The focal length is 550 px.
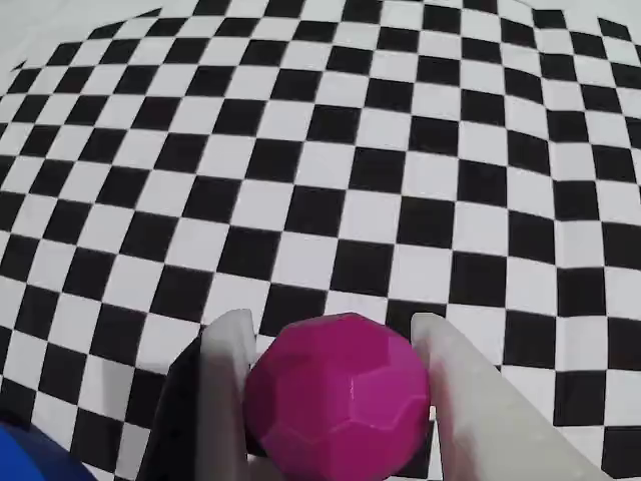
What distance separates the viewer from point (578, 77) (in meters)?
0.237

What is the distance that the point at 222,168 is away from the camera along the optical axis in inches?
8.23

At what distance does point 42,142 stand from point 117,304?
102 mm

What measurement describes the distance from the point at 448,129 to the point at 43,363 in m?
0.185

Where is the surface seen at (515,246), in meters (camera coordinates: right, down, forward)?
(0.056, 0.003, 0.192)

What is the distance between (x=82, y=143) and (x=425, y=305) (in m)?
0.165

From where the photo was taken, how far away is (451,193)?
0.662ft

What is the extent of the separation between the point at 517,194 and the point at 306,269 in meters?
0.084

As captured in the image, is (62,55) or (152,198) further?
(62,55)

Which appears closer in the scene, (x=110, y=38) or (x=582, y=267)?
(x=582, y=267)

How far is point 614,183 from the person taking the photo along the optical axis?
20.4cm

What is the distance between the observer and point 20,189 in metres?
0.203

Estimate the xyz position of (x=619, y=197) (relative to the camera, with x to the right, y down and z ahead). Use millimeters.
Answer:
(106, -16, 201)

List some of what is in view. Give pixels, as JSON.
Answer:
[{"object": "pink ball", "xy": [339, 398]}]

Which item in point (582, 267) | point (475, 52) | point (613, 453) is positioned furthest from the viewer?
point (475, 52)

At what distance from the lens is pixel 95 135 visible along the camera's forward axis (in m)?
0.218

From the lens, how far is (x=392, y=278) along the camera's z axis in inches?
7.34

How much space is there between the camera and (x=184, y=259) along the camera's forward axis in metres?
0.189
